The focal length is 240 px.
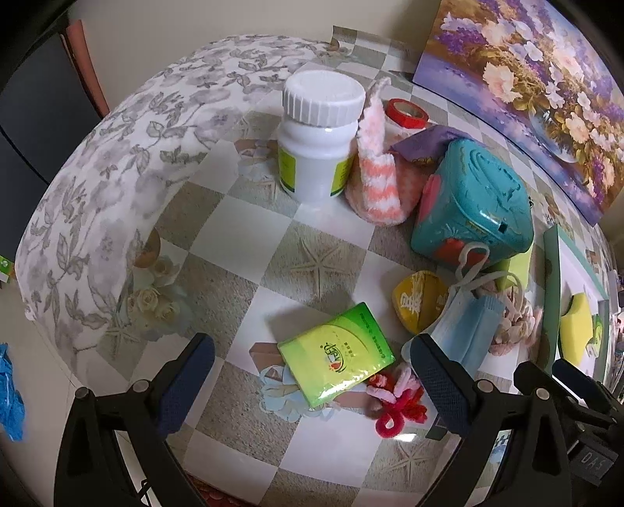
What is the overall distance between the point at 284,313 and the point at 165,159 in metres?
0.21

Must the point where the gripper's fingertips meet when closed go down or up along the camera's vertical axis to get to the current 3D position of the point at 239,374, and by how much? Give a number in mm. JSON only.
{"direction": "down", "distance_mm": 41}

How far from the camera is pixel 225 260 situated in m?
0.18

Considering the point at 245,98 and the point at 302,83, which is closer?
the point at 302,83

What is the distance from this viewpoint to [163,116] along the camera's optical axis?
239mm

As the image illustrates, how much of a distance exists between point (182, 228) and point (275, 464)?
20.6 cm

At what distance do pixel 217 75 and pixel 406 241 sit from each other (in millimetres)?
384

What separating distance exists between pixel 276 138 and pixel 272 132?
0.01 metres

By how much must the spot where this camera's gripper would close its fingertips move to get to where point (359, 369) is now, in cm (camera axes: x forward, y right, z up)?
(0.9, 3.1, -2.9)

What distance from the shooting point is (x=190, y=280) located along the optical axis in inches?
6.77

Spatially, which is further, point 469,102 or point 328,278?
point 469,102

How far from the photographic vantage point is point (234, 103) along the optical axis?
24.7cm

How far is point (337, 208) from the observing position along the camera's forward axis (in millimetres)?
202

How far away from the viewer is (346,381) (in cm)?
13.7

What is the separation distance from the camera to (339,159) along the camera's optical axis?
0.481 feet

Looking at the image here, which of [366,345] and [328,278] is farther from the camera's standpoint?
[328,278]

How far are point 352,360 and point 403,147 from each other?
19.5 centimetres

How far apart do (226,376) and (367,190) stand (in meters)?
0.16

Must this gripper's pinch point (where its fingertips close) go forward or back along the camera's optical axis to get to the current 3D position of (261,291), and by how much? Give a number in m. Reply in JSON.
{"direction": "forward", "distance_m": 0.043}

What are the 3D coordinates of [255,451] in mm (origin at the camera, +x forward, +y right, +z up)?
(134, -41, -134)

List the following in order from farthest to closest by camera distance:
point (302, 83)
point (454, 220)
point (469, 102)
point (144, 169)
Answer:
point (469, 102) → point (144, 169) → point (454, 220) → point (302, 83)

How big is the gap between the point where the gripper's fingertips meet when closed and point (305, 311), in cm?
4.1

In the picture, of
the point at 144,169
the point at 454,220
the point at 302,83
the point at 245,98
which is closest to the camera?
the point at 302,83

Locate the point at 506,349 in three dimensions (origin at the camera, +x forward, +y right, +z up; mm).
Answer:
(157, 181, -76)

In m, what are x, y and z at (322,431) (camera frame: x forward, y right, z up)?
(0.144, 0.008, -0.118)

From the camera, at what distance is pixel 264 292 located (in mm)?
174

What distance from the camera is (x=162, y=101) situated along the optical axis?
0.25 metres
